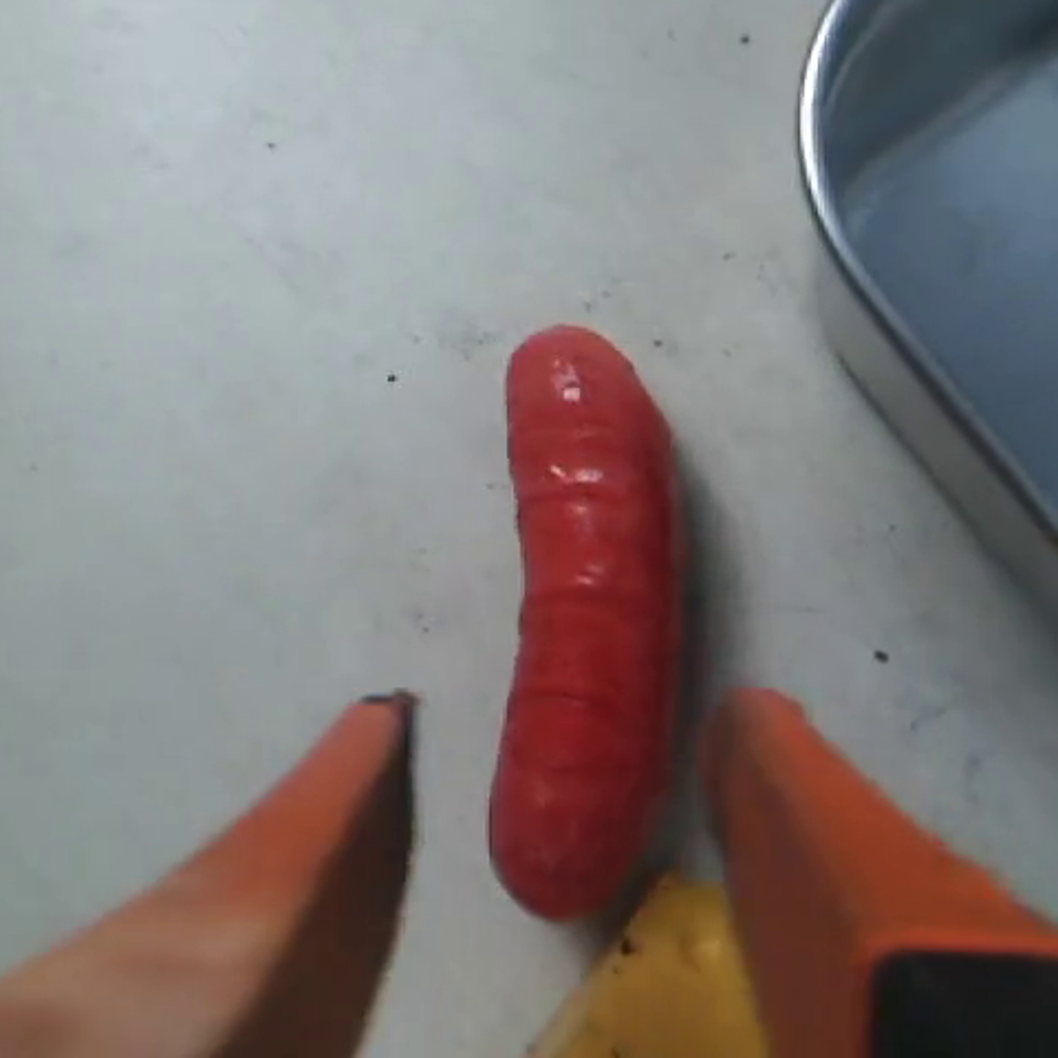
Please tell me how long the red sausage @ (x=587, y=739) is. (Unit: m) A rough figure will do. approx. 0.09 meters
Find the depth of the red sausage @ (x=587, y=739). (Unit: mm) approx. 165 millimeters
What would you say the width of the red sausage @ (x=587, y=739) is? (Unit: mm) approx. 26 millimeters
